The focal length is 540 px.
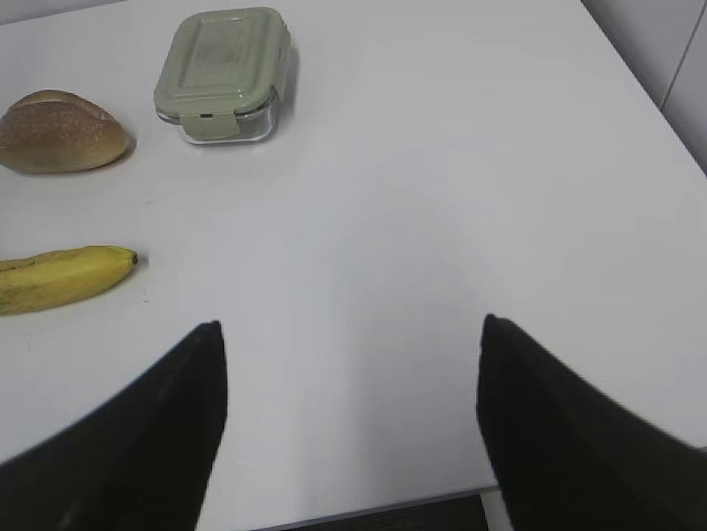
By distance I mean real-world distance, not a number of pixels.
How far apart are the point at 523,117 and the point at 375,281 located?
0.201m

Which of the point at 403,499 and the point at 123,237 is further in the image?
the point at 123,237

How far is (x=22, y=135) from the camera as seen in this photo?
17.50 inches

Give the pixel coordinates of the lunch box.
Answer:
(223, 73)

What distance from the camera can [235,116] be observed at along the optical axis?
43.8 cm

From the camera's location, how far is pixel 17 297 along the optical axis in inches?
14.95

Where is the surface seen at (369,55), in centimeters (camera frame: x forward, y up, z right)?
(53.3, 18.6, 1.3)

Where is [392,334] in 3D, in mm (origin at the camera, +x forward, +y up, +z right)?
(361, -59, 24)

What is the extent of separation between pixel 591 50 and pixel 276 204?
0.323 meters

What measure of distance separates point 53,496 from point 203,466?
0.148 feet

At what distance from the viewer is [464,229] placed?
40.3 cm

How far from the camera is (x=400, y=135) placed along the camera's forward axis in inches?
18.39

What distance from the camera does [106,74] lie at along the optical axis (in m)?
0.560

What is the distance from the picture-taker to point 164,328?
1.253 ft

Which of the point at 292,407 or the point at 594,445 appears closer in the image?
the point at 594,445

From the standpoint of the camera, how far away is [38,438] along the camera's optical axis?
34.5 cm

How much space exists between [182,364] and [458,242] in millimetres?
320

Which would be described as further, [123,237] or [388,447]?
[123,237]
